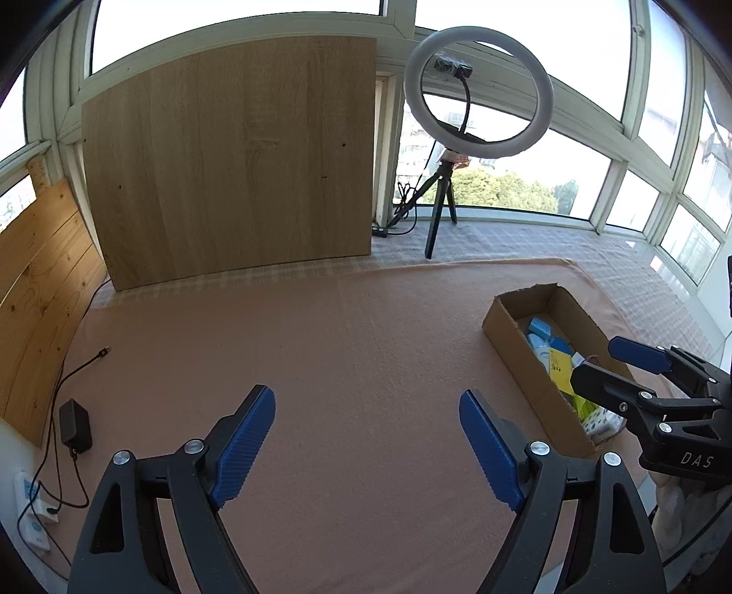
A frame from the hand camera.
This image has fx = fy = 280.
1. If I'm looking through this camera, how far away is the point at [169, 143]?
Approximately 314 millimeters.
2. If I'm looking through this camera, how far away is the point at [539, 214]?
Approximately 752 millimeters.
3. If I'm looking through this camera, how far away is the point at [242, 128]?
Approximately 342 millimeters.
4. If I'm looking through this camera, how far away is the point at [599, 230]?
Approximately 797 millimeters.
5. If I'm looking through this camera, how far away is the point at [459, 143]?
Approximately 426 millimeters.
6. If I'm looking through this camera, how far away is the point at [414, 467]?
Approximately 264 millimeters.
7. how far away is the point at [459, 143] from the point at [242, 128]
Approximately 373 millimeters.
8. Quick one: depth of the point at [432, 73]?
Approximately 373 millimeters.
